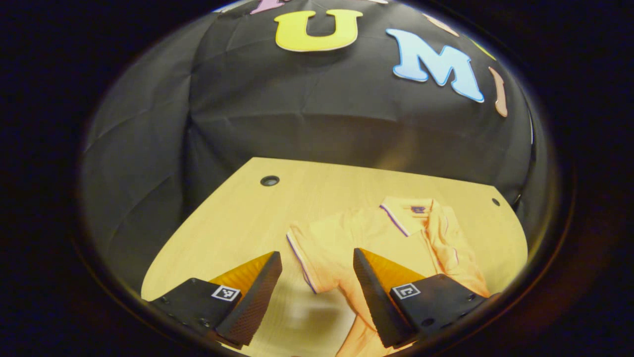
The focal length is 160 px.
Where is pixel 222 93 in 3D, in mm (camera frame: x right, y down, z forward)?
(-400, -428, 479)

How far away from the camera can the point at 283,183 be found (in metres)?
0.45

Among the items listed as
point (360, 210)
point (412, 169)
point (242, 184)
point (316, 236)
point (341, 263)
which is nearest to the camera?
point (341, 263)

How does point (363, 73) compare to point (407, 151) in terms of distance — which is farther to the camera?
point (407, 151)

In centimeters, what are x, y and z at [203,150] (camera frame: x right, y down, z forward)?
(-57.6, -18.6, 64.0)

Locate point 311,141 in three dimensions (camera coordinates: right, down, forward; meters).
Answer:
(-0.020, -0.170, 0.550)

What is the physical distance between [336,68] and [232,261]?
25.57 inches

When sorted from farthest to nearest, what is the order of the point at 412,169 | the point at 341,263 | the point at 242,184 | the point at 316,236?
the point at 412,169 → the point at 242,184 → the point at 316,236 → the point at 341,263

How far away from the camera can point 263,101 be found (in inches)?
19.19

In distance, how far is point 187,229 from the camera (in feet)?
0.88

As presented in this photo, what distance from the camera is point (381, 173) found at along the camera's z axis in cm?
51.8

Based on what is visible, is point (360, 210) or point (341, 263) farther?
point (360, 210)

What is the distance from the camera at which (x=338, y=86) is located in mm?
426

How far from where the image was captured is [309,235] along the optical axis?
0.28 m

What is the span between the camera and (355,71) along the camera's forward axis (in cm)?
38.7

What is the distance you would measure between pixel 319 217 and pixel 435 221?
27.6 centimetres

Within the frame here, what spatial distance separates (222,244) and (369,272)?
0.28 m

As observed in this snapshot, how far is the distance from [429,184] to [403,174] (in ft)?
0.35

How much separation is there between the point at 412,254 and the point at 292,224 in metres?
0.25

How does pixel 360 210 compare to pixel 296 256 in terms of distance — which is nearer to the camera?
pixel 296 256

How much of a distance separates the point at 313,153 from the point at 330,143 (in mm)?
79

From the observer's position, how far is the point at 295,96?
1.533 feet

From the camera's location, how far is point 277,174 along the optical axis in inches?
19.69
